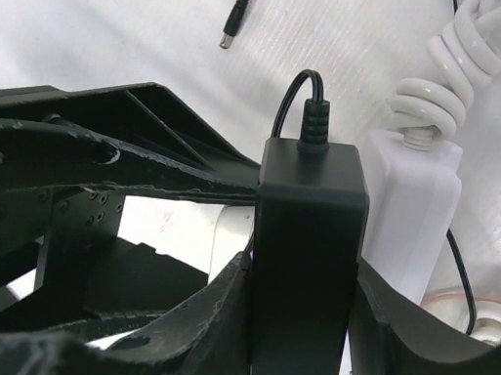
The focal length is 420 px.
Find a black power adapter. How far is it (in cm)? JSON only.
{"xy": [313, 198], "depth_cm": 11.1}
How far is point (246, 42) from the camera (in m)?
0.26
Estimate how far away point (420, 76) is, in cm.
22.9
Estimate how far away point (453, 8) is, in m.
0.21
